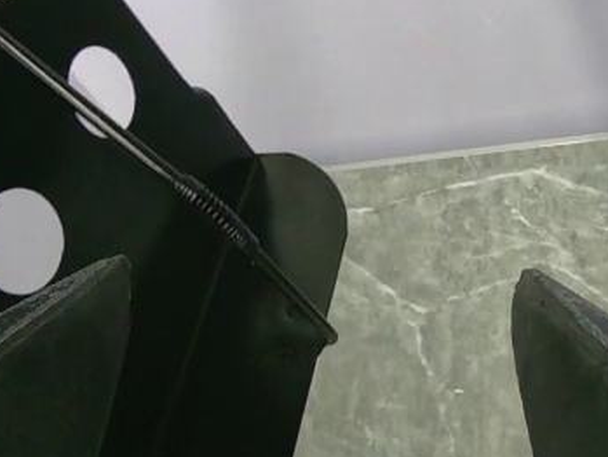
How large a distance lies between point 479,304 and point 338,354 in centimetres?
14.0

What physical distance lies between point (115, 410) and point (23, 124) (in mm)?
70

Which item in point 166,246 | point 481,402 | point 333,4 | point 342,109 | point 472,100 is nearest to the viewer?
point 166,246

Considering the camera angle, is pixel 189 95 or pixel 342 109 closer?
pixel 189 95

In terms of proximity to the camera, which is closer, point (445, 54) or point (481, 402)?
point (481, 402)

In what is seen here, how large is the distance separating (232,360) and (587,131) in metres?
0.673

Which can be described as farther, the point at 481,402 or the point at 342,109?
the point at 342,109

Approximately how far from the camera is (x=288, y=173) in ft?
0.764

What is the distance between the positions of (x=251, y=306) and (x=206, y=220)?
0.091 ft

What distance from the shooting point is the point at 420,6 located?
68.9cm

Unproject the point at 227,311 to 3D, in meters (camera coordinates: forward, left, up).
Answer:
(0.206, 0.020, -0.022)

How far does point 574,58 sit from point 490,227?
18.2 centimetres

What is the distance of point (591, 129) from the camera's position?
774 mm

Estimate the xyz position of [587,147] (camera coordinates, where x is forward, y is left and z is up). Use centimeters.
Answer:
(72.2, -28.1, 8.0)

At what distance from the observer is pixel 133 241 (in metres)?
0.191

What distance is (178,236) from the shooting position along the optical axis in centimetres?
20.5

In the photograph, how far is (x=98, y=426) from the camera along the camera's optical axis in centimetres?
13.5

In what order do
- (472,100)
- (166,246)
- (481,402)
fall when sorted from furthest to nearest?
1. (472,100)
2. (481,402)
3. (166,246)

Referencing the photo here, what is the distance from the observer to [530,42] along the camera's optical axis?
2.291 feet

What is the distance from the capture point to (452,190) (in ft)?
2.503

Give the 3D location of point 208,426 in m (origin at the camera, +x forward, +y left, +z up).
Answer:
(0.191, 0.023, -0.049)

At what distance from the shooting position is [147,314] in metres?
0.194

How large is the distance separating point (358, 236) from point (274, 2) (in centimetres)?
24.9
